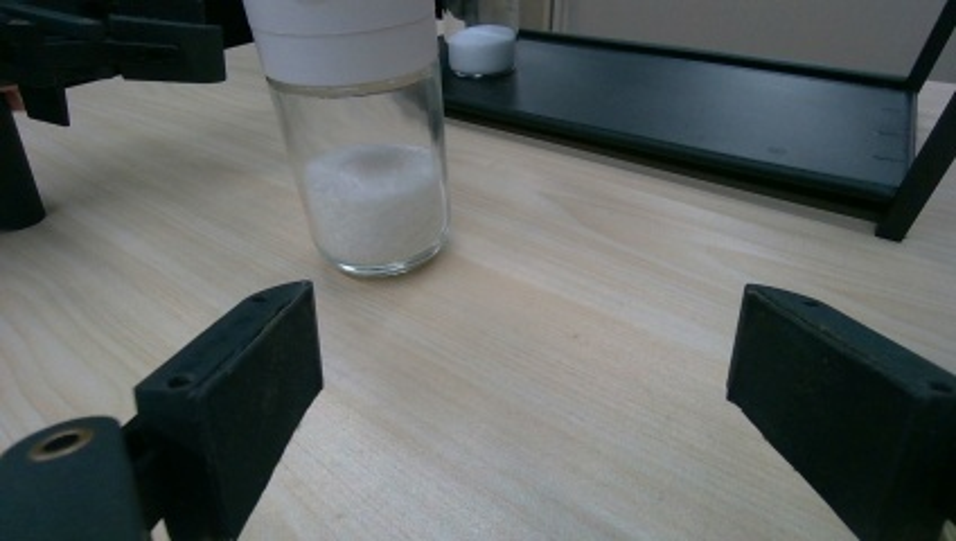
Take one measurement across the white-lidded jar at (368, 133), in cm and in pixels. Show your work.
Actual size ≈ 5.5 cm
Edges: (285, 140), (442, 127)
Size in pixels = √((442 − 285)² + (140 − 127)²) = 158 px
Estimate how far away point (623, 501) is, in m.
0.13
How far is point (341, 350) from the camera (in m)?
0.17
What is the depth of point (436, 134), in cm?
17.8
